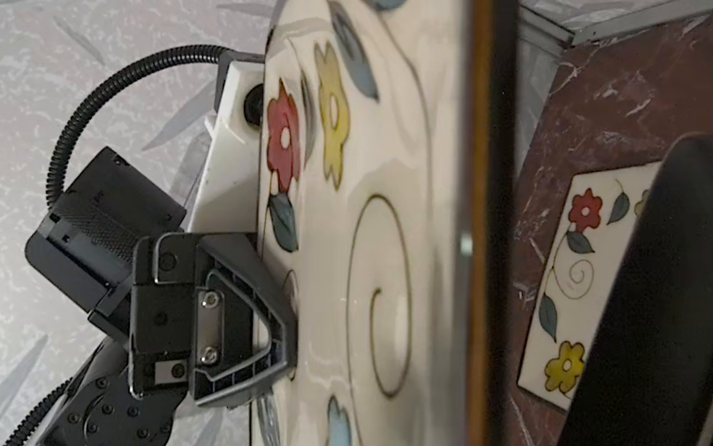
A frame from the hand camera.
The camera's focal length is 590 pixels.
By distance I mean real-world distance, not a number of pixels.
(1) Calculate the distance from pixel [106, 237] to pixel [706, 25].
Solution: Approximately 52.8 centimeters.
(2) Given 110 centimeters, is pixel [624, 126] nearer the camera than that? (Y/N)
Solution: Y.
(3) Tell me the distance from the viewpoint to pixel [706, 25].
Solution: Approximately 52.9 centimeters.
